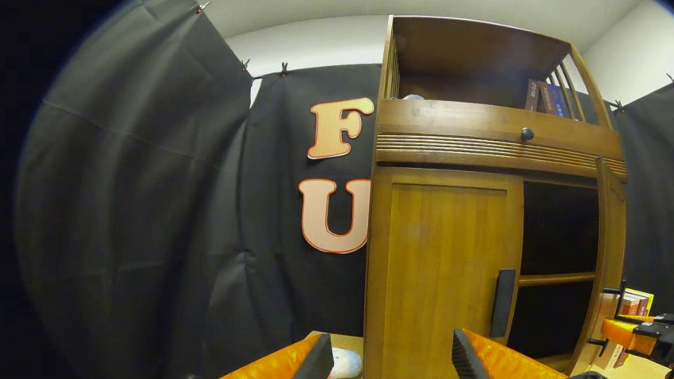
(1) If you measured from the camera, would point (346, 287) or point (172, 269) be closer?
Solution: point (172, 269)
(2) Along the viewing direction, how far away is point (234, 162)?
Solution: 100.1 cm
(3) quick q: point (417, 191) under 79 cm from the cam? Answer yes or no.
Solution: yes
(4) What distance separates point (537, 85) from the camera?
Solution: 55.9 cm
(5) I'd like to know the distance between point (346, 287) and point (417, 191).
Solution: 67.0 cm
(6) Length of the straight line joining point (548, 76) and point (234, 162)?
Solution: 126.3 cm
